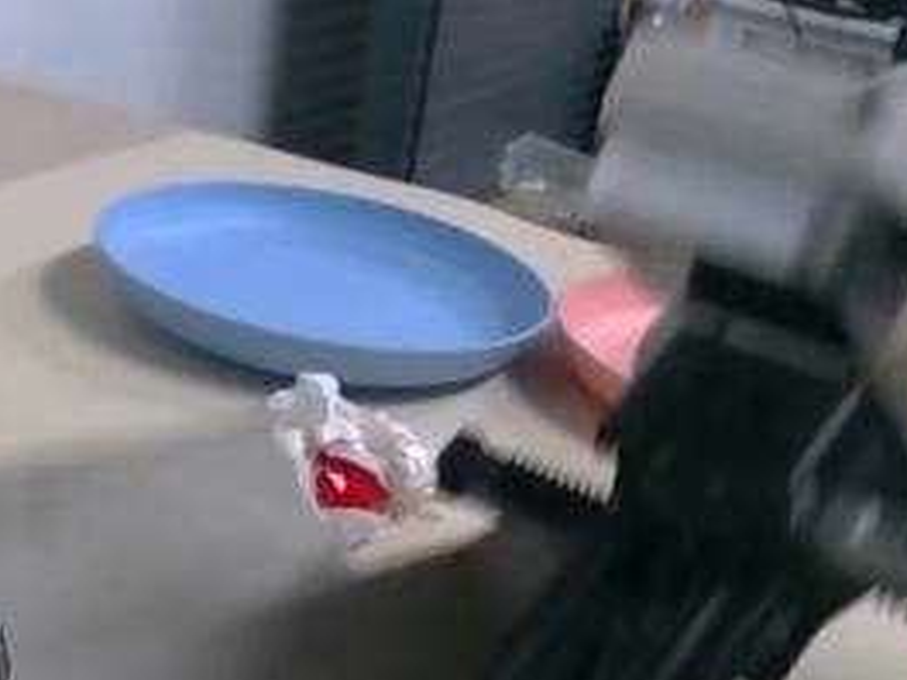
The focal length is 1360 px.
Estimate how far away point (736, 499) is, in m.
0.226
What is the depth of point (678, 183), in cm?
22.2
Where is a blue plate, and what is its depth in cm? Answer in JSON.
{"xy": [427, 300], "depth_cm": 60.9}
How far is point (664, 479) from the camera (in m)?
0.232
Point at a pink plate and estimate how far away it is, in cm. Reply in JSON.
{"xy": [602, 310], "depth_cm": 61.4}
